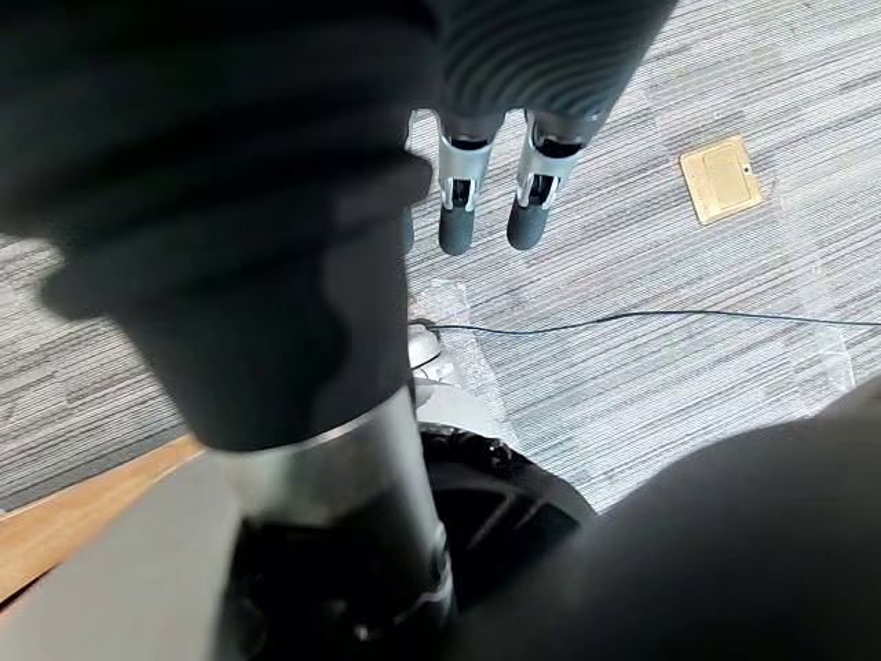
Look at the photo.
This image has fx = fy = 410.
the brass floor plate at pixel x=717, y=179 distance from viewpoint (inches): 26.9
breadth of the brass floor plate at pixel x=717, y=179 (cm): 11.6
